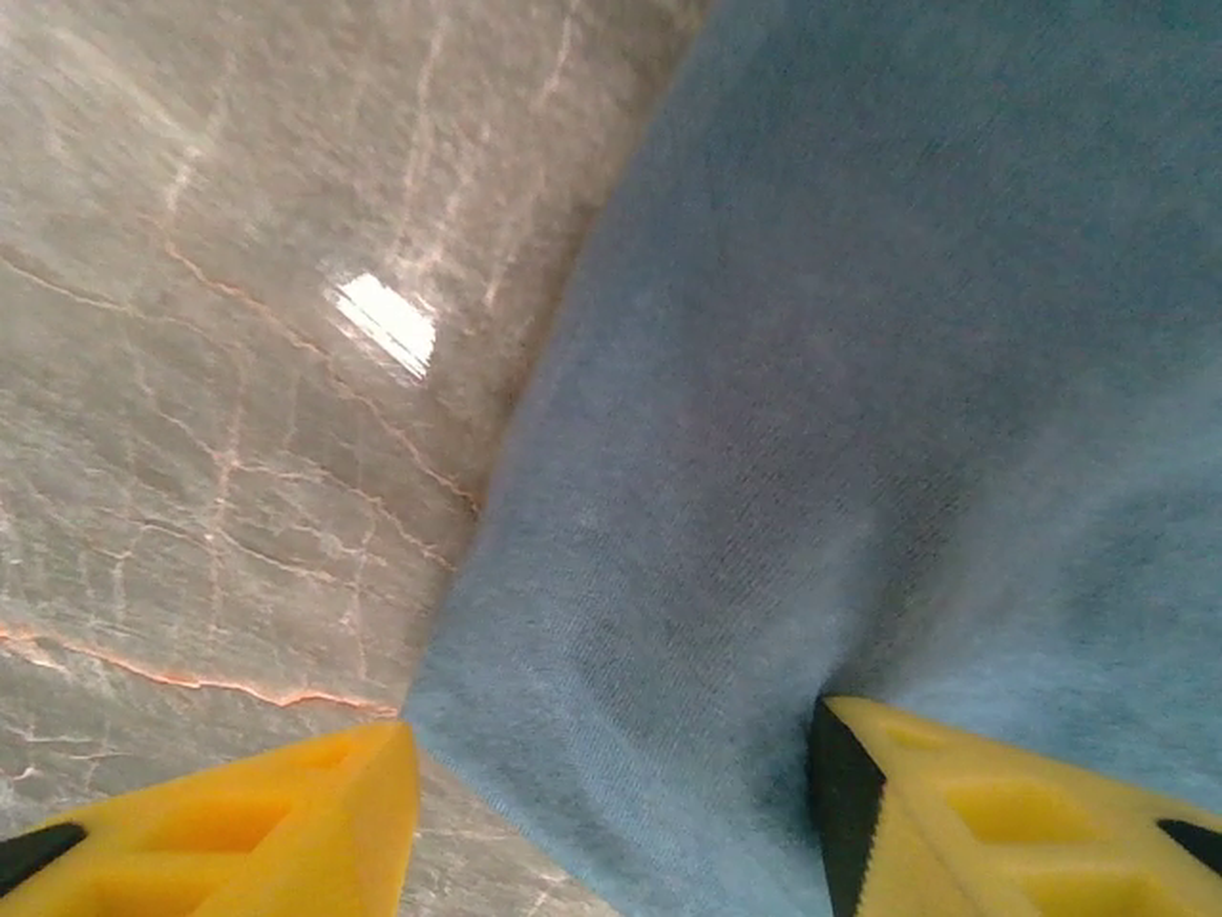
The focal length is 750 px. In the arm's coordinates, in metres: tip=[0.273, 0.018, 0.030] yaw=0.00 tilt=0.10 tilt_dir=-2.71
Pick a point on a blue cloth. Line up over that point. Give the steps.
Blue cloth: pixel (867, 425)
Going straight down, the gripper lands at: (619, 669)
Gap right in the image ≈ 0.030 m
Gap up in the image ≈ 0.036 m
Image right, in the arm's axes = (cos(yaw), sin(yaw)) = (cos(0.00), sin(0.00)) = (1.000, 0.000)
Image up, in the arm's axes = (-sin(yaw), cos(yaw)) = (0.000, 1.000)
Move = gap right × image right + gap up × image up = 0.030 × (1.000, 0.000) + 0.036 × (0.000, 1.000) = (0.030, 0.036) m
Target = tip + move = (0.273, 0.018) + (0.030, 0.036) = (0.303, 0.054) m
Length of the move = √(0.030² + 0.036²) = 0.047 m
Already lined up (within 0.02 m)? 0.047 ≥ 0.02, so no
